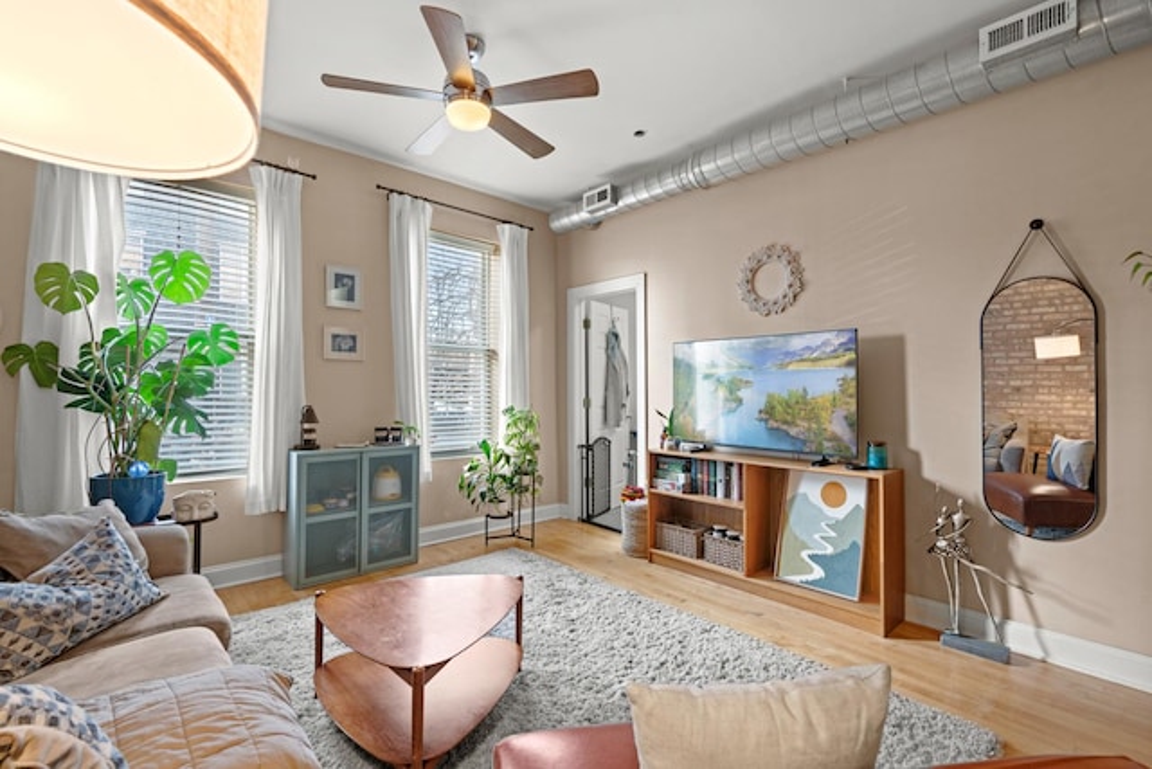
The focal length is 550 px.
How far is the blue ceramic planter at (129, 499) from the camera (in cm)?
270.7
